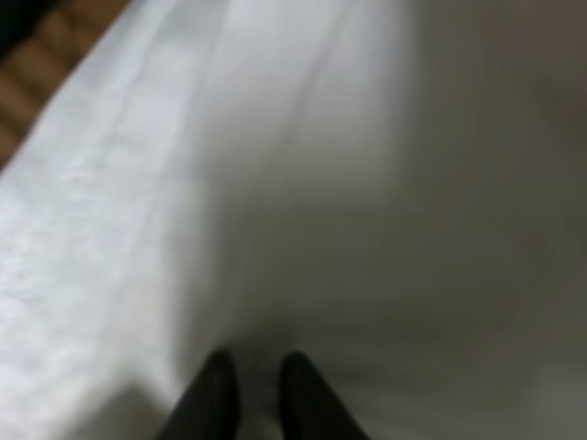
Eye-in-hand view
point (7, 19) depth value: 0.088 m
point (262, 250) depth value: 0.096 m
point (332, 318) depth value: 0.097 m
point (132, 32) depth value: 0.092 m
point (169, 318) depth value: 0.098 m
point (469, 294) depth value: 0.096 m
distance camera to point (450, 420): 0.098 m
